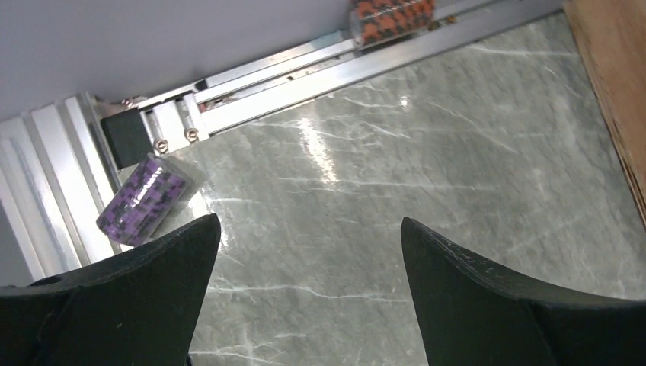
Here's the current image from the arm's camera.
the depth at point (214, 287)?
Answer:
Roughly 292 millimetres.
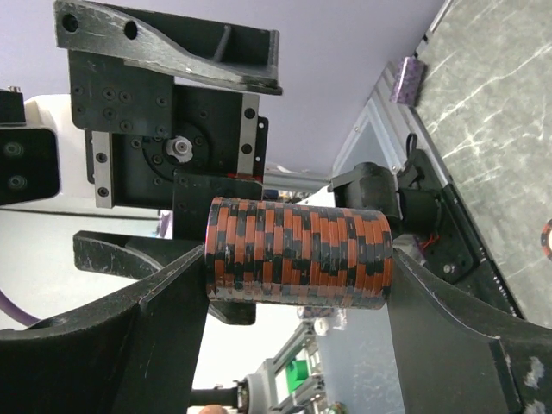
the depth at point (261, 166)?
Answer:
Roughly 223 millimetres.
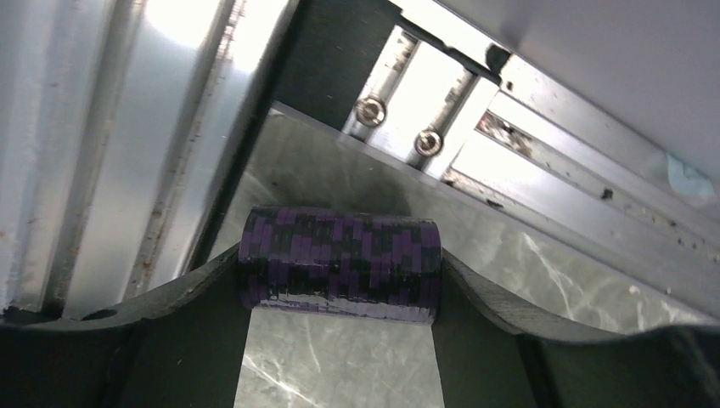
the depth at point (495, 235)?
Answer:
Roughly 168 millimetres.
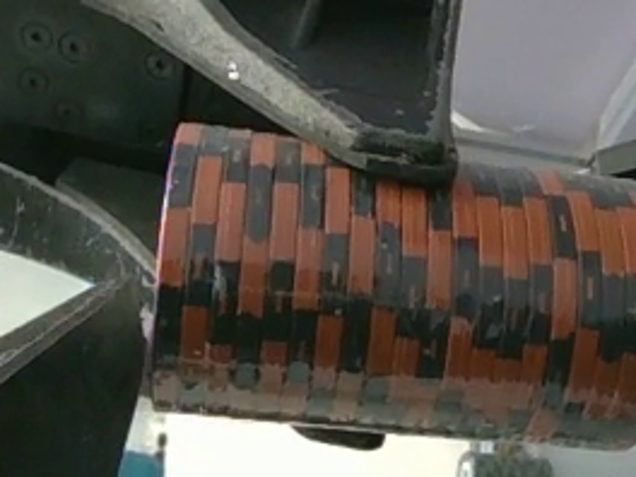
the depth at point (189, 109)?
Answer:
Roughly 225 millimetres.
